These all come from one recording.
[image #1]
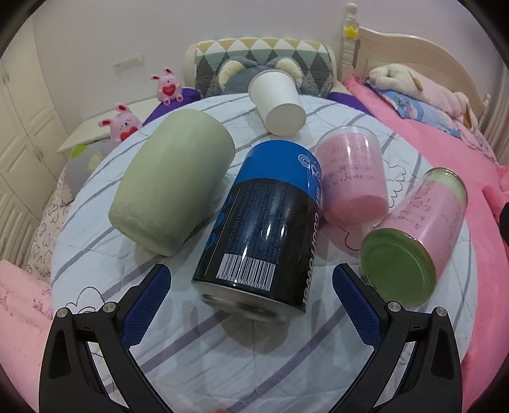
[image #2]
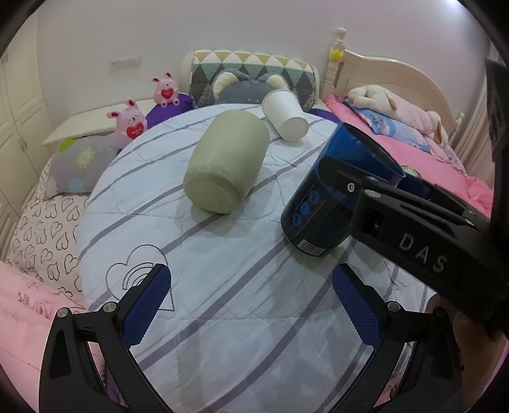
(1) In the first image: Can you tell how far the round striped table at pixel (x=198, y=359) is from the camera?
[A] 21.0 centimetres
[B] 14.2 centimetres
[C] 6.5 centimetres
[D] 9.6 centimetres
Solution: D
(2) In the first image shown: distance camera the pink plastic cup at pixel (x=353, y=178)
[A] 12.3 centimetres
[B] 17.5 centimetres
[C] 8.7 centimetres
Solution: A
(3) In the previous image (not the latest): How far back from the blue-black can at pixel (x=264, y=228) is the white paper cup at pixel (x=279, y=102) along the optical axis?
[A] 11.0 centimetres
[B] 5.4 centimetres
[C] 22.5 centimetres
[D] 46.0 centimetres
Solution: A
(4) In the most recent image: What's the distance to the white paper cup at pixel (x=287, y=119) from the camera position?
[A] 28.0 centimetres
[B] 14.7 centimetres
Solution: A
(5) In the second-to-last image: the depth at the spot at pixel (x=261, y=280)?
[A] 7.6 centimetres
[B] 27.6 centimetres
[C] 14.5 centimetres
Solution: A
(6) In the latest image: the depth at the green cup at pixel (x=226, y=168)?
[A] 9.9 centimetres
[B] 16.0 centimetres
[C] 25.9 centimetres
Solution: B
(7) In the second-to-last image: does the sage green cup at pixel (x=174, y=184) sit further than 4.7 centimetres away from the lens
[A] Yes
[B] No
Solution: A
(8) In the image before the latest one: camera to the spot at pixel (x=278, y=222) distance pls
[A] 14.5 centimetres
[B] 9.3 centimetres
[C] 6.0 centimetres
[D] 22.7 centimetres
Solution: B
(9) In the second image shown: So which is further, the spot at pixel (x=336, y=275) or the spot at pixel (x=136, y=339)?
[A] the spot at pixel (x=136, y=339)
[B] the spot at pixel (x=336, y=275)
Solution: B
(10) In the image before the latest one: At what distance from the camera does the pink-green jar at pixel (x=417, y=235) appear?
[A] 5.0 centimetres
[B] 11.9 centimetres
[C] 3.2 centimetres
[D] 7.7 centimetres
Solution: D
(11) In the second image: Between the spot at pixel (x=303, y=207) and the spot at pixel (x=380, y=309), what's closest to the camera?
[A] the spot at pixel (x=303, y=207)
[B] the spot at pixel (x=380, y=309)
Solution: B
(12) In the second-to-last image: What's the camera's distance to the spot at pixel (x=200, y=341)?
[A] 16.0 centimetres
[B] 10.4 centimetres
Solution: B
